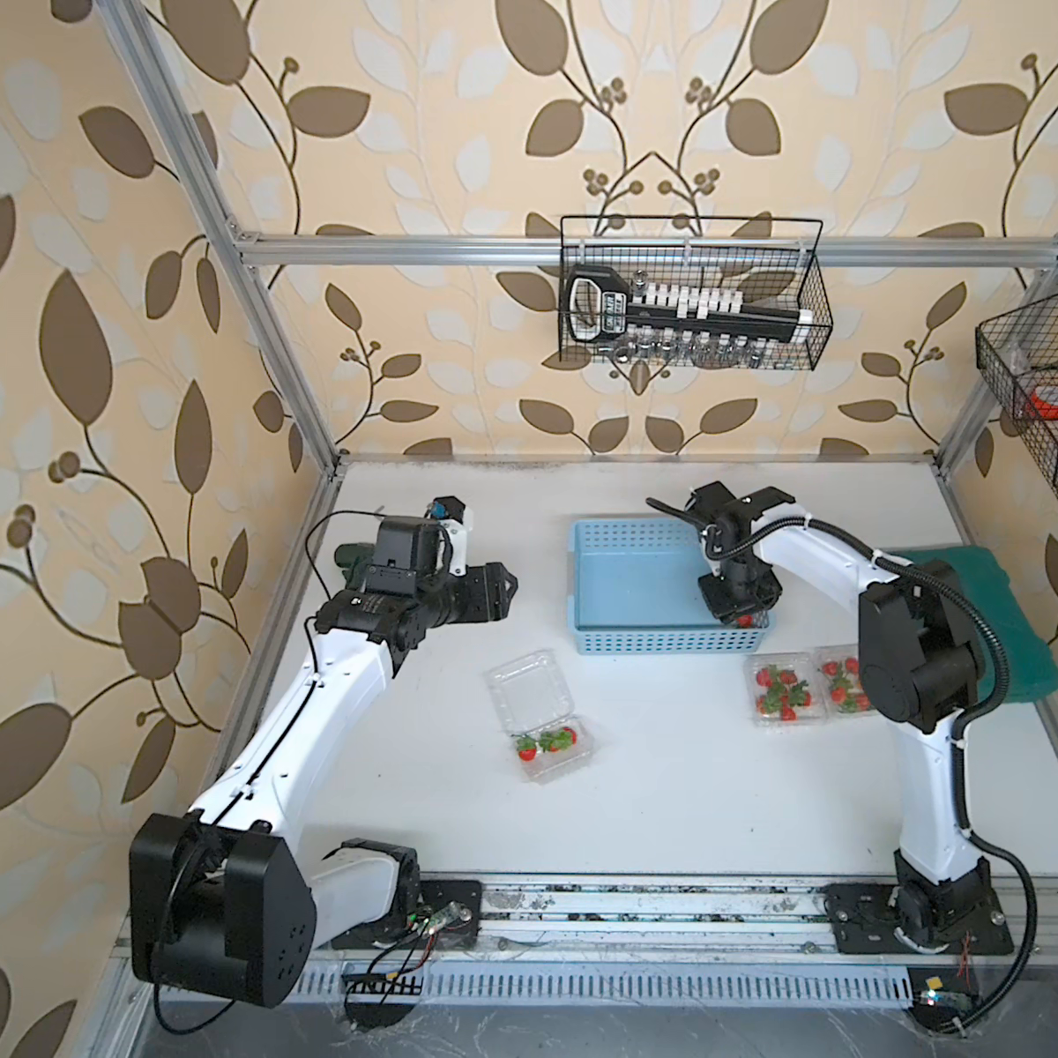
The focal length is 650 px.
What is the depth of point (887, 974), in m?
0.723
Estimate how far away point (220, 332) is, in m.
0.941
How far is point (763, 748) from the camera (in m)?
0.897
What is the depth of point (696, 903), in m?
0.775
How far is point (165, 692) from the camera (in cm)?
82.8
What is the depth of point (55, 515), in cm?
66.2
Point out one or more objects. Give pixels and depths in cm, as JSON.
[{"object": "red tape roll", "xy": [1047, 402], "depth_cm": 82.9}]
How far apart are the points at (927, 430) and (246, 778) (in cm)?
122.5
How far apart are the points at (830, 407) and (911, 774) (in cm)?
73.9
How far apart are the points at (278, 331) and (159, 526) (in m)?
0.400
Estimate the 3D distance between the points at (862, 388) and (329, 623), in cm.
96.7
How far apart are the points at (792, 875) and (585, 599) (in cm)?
47.7
